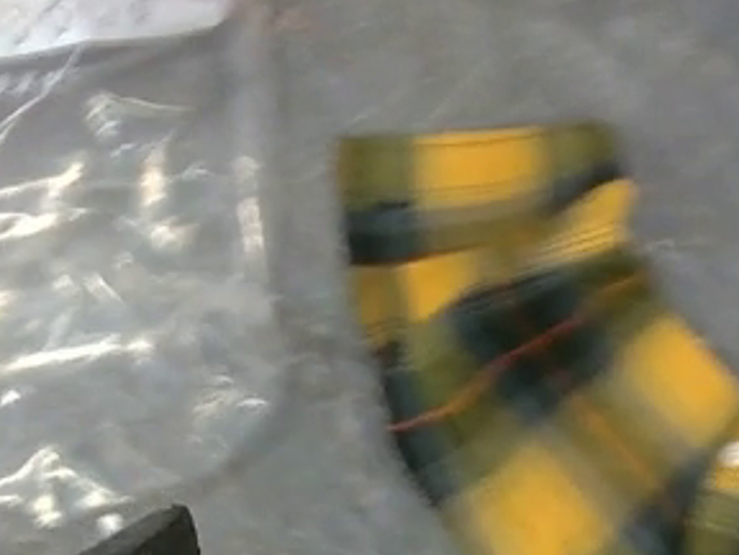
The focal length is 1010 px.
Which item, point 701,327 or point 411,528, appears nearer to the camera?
point 411,528

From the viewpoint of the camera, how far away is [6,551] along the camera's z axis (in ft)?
1.28

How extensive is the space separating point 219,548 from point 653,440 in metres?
0.19

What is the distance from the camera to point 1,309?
409 millimetres

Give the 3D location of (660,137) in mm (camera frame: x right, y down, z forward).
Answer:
(134, -64, 457)

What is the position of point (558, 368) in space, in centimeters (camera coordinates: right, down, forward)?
(7.9, 3.8, 41.3)

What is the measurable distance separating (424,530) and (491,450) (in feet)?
0.14

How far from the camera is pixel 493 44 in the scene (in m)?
0.46

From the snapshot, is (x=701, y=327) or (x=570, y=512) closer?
(x=570, y=512)

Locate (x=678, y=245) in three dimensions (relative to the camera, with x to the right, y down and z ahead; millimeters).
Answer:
(141, -15, 448)

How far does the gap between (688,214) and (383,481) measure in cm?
18.5

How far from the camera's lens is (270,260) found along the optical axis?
42.5 centimetres

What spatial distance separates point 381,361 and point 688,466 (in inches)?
5.57

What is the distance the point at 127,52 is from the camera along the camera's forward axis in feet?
1.43

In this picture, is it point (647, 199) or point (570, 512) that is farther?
point (647, 199)

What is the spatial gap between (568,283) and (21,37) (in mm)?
209

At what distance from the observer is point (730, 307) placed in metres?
0.45

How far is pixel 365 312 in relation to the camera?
16.54 inches

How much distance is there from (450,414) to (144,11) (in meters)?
0.19

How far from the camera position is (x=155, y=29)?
38.2cm

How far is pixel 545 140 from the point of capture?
43.7 cm
